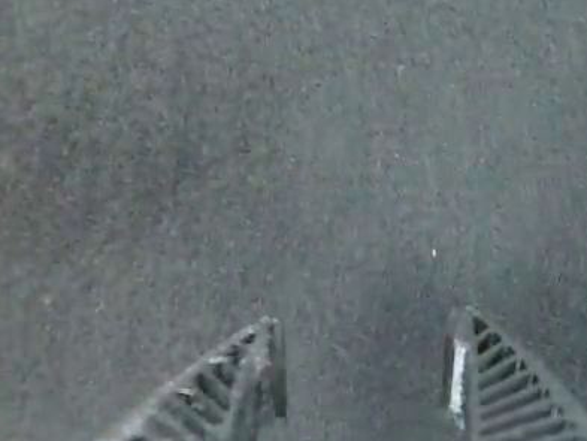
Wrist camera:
distance camera to point (187, 404): 10 cm
d(the black table near (466, 82), point (432, 289)): 6 cm
the black table near (466, 82) depth value: 18 cm
3D dist point (85, 364) to point (187, 404): 7 cm
